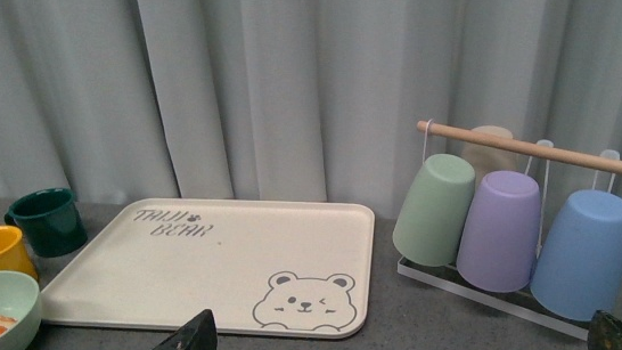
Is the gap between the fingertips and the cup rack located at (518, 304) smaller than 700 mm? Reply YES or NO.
YES.
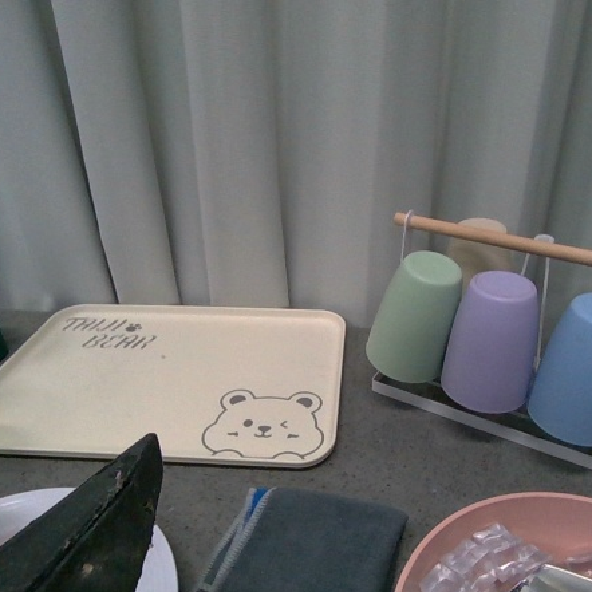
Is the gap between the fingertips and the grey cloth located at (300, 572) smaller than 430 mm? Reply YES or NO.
YES.
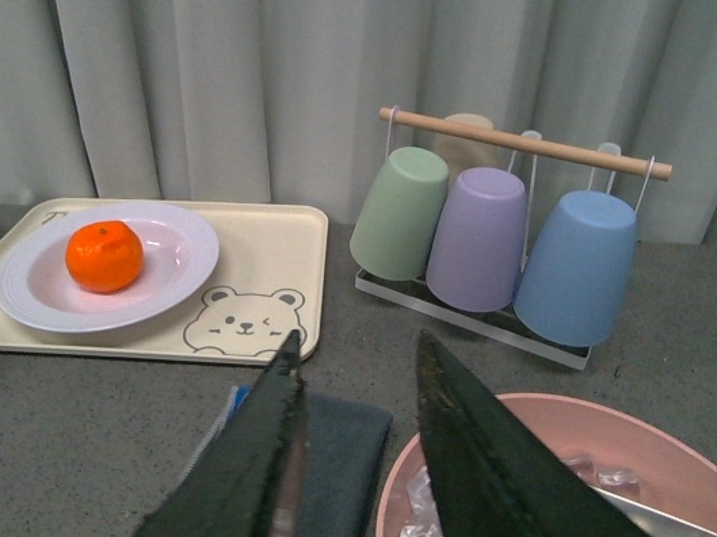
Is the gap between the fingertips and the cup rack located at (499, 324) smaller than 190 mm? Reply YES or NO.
NO.
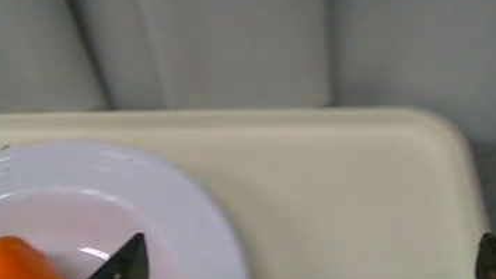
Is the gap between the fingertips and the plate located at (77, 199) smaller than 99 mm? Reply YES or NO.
NO.
